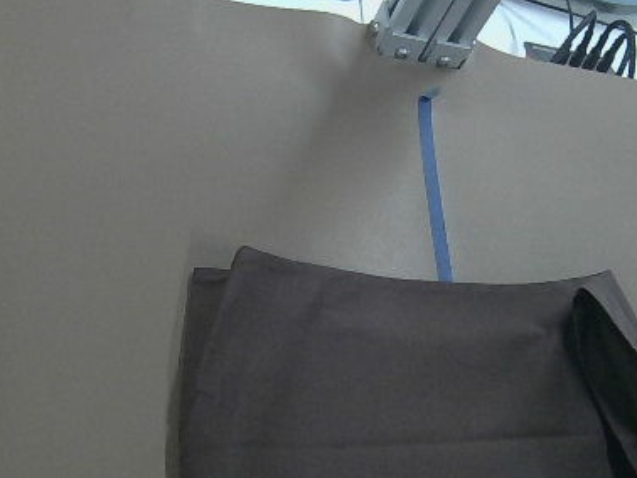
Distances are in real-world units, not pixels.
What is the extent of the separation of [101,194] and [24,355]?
0.105 m

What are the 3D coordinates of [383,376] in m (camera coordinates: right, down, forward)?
(0.037, 0.079, 0.444)

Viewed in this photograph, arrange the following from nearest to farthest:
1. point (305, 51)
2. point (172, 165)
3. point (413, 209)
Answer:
point (172, 165), point (413, 209), point (305, 51)

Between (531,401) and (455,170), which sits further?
(455,170)

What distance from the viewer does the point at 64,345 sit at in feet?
1.317

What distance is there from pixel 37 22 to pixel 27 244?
6.06 inches

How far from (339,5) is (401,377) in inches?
16.17

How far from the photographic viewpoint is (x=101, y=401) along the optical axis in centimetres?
39.3

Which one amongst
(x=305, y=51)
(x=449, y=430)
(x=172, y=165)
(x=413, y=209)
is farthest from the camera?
(x=305, y=51)

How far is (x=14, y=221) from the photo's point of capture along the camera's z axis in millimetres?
427

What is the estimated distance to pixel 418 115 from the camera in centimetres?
55.1

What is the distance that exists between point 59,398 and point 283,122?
226 millimetres

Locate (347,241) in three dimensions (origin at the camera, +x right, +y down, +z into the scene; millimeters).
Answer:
(18, 2, 484)

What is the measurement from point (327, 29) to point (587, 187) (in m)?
0.218

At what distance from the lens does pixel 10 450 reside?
1.211 feet

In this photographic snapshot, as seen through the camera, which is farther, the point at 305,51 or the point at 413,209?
the point at 305,51

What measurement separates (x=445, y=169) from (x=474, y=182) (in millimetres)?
22

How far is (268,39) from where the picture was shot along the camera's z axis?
21.42 inches

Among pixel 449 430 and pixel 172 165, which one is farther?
pixel 172 165

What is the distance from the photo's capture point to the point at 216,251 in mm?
455

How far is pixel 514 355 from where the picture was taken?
478mm

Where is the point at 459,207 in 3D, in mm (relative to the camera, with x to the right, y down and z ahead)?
(94, -21, 523)

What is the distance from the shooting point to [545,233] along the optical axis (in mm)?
535
